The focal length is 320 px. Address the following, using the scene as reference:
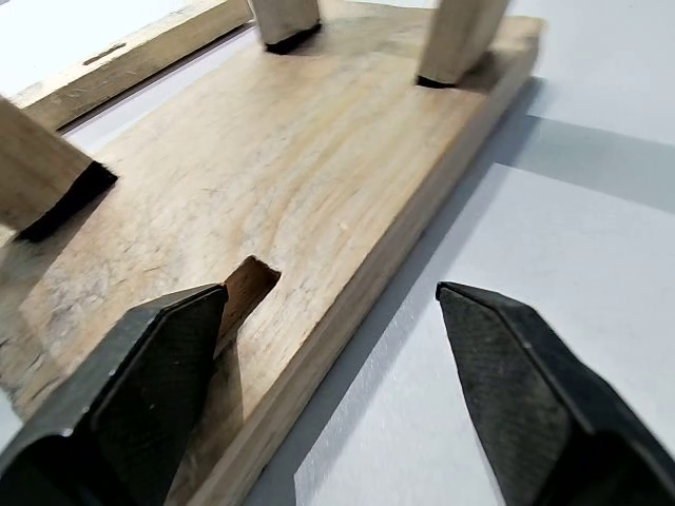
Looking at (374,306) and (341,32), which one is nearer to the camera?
(374,306)

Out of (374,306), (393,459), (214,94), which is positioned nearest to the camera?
(393,459)

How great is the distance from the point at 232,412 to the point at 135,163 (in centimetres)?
13.2

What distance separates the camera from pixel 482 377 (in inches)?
2.97

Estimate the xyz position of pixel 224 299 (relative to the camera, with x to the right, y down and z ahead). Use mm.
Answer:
(-33, 8, 96)

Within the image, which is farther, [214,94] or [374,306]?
[214,94]

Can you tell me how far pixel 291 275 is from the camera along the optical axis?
10.4cm

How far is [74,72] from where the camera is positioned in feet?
0.688

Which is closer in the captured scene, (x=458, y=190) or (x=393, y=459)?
(x=393, y=459)

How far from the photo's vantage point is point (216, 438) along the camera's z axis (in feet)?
0.261

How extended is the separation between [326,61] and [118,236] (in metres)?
0.140

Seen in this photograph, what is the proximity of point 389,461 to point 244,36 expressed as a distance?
0.295 m

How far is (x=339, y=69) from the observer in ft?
0.559

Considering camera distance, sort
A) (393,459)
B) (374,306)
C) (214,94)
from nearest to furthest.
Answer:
(393,459)
(374,306)
(214,94)

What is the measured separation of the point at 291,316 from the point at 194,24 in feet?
0.830

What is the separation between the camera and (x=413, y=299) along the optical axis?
0.372 feet

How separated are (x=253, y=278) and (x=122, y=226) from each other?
0.067 metres

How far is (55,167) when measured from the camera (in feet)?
0.438

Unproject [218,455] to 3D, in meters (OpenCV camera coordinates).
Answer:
(-0.028, 0.044, 0.077)

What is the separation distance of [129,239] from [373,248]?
95mm

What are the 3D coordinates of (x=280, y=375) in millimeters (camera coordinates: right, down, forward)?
(-15, 28, 87)

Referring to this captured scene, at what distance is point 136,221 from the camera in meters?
0.130

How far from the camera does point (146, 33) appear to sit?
0.226m
